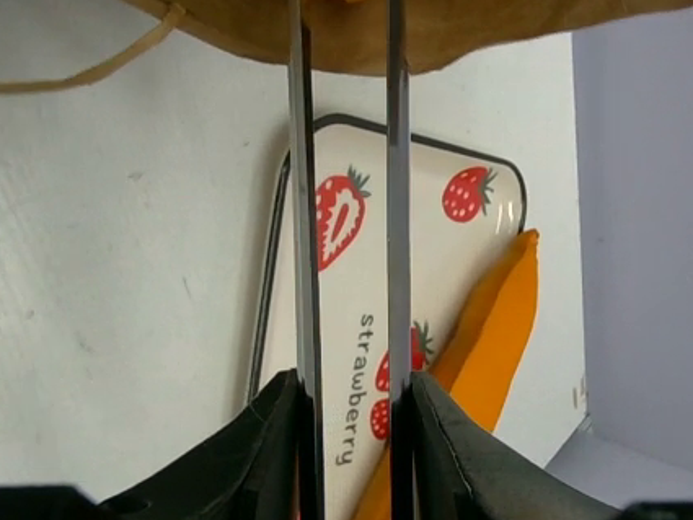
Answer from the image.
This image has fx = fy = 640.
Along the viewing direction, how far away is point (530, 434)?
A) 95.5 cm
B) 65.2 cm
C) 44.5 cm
B)
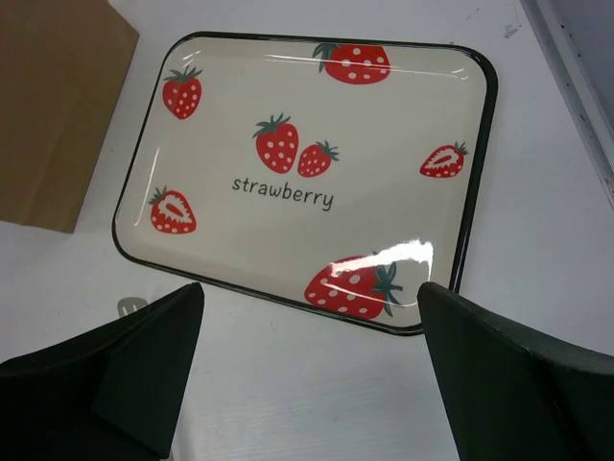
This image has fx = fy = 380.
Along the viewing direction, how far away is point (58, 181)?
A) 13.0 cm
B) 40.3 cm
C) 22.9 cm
B)
